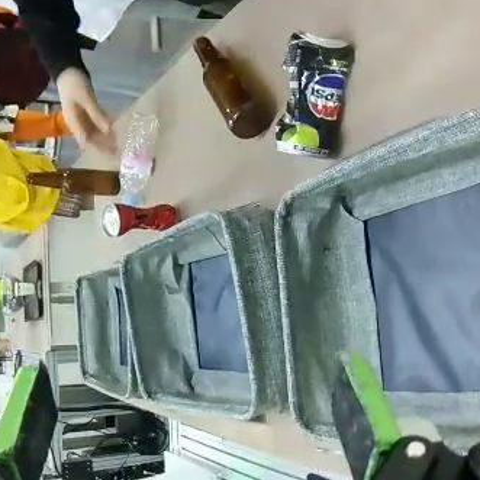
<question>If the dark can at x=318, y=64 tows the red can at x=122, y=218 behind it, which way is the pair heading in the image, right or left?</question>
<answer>Right</answer>
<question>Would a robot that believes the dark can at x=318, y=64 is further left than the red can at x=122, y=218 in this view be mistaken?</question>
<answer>Yes</answer>
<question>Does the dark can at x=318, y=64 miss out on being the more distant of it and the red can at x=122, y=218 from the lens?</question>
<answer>Yes</answer>
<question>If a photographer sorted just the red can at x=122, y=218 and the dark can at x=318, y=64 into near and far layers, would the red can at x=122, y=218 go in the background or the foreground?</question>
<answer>The background</answer>
